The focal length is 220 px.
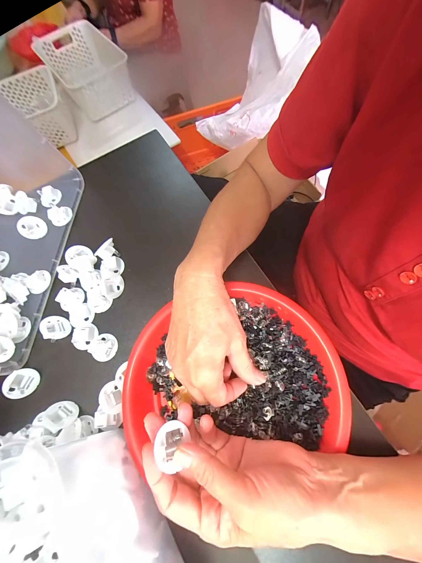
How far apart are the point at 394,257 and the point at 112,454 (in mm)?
326

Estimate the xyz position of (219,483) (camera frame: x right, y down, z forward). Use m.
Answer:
(0.006, 0.140, 0.153)

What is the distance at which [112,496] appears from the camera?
18.6cm

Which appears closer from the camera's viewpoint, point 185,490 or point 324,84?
point 185,490

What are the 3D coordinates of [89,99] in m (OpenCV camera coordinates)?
(-0.383, -0.575, 0.694)

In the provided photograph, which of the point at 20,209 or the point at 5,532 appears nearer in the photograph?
the point at 5,532

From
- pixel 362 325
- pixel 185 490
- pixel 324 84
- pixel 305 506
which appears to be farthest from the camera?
pixel 362 325

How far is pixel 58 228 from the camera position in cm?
32.7

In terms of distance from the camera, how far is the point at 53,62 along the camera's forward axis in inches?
29.28

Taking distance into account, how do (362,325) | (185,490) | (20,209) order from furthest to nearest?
(20,209), (362,325), (185,490)

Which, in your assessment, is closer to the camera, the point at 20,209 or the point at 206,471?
the point at 206,471

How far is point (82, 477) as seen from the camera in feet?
0.62

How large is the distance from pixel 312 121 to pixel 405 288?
186 millimetres

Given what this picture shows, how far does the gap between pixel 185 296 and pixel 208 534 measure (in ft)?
0.57

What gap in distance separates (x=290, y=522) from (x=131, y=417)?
16.5 cm

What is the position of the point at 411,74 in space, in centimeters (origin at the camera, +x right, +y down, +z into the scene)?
(13.2, -13.6, 14.5)

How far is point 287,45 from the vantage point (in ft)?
2.40

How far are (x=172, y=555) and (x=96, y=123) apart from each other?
102.5 centimetres

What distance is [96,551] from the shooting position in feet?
0.55

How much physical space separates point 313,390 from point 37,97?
3.522ft

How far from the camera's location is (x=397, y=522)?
0.16m

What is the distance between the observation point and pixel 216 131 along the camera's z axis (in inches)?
33.27

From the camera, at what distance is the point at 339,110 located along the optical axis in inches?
7.68
